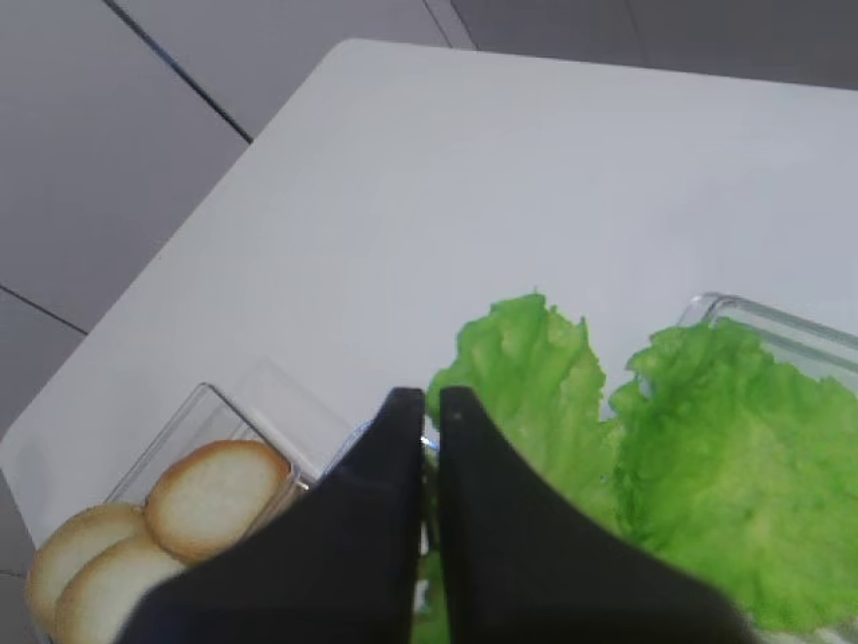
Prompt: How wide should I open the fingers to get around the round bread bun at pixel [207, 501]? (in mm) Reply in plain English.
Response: 87 mm or so.

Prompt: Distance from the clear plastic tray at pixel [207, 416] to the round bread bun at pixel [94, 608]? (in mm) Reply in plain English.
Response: About 166 mm.

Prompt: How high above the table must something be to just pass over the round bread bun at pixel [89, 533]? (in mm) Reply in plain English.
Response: It reaches 73 mm.

